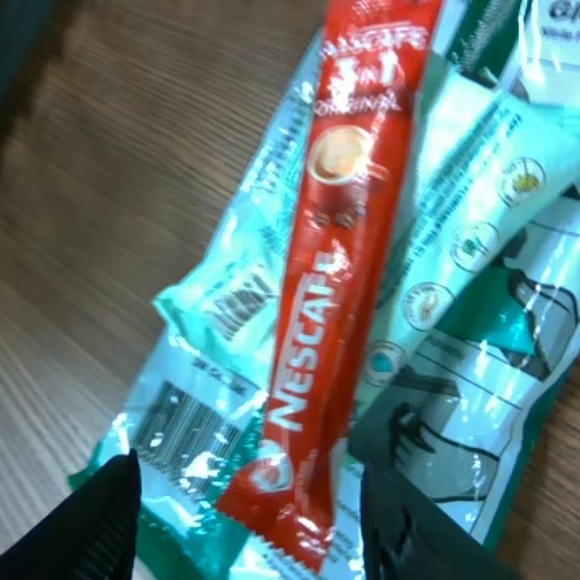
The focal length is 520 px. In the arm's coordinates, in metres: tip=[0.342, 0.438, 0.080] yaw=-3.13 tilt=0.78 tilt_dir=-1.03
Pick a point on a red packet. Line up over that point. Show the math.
Red packet: at (277, 498)
Going straight down, the gripper lands at: (320, 461)
Error right in the picture ~ -0.011 m
Error up in the picture ~ -0.010 m
Picture right, in the arm's axes = (cos(yaw), sin(yaw)) = (cos(-3.13), sin(-3.13)) = (-1.000, -0.012)
Picture up, in the arm's axes = (-sin(yaw), cos(yaw)) = (0.012, -1.000)
Move = error right * picture right + error up * picture up = -0.011 * (-1.000, -0.012) + (-0.010) * (0.012, -1.000) = (0.011, 0.010) m
New position = tip + move = (0.342, 0.438) + (0.011, 0.010) = (0.353, 0.448) m
Length of the move = sqrt(0.011**2 + 0.010**2) = 0.015 m
Lined up to begin with (within 0.02 m)? 0.015 < 0.02, so yes
